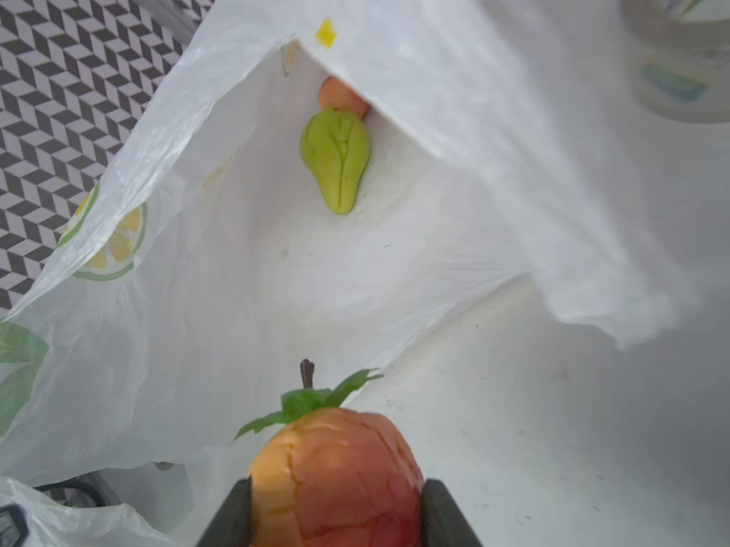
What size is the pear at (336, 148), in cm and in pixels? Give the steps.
Physical size ~ 7.2 cm
Opposite edges: (317, 113), (357, 188)
Size in pixels = sqrt((357 - 317)**2 + (188 - 113)**2) = 85 px
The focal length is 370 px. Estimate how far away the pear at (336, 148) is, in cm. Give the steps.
Depth = focal length * physical size / size in pixels = 370 * 7.2 / 85 = 31.3 cm
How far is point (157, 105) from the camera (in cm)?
15.2
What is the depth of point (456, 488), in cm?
21.1
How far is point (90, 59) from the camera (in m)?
0.567
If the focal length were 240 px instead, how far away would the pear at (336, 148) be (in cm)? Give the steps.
Depth = focal length * physical size / size in pixels = 240 * 7.2 / 85 = 20.3 cm
